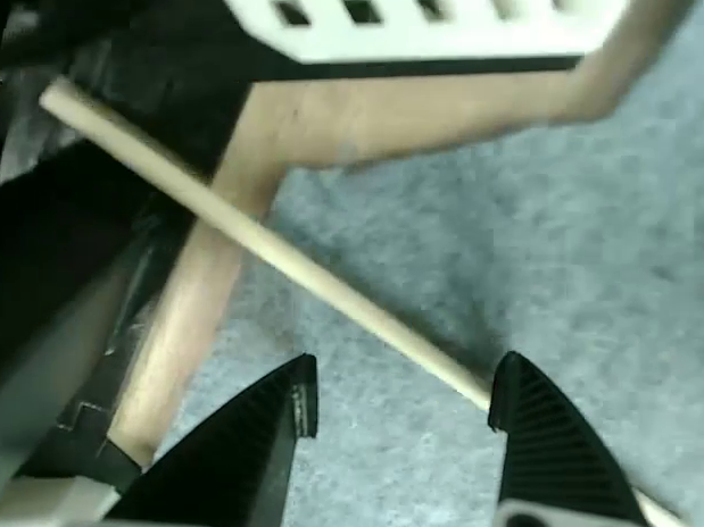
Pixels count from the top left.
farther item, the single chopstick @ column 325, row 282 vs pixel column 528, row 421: single chopstick @ column 325, row 282
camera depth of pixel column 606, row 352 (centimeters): 13.5
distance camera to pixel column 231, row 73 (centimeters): 10.5
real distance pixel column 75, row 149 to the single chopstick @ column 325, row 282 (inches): 2.4
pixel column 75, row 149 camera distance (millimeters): 111
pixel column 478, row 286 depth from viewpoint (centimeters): 12.5
